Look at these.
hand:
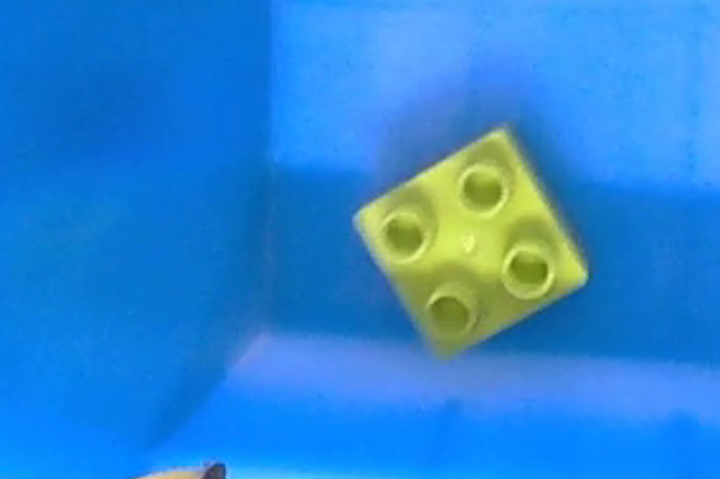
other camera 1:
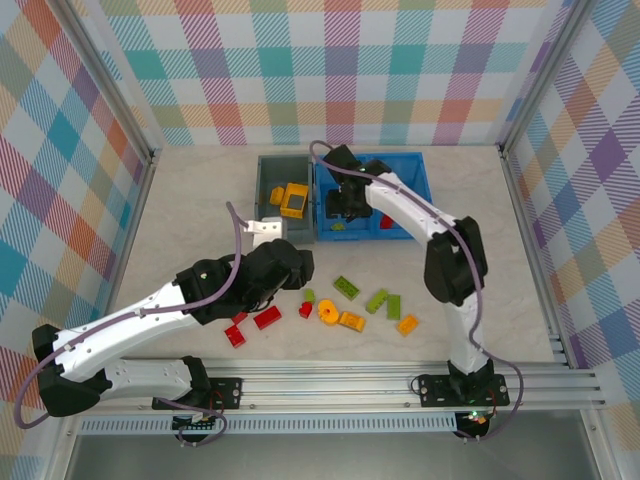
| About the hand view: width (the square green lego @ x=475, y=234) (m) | 0.033 |
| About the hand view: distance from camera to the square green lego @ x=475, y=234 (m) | 0.180 |
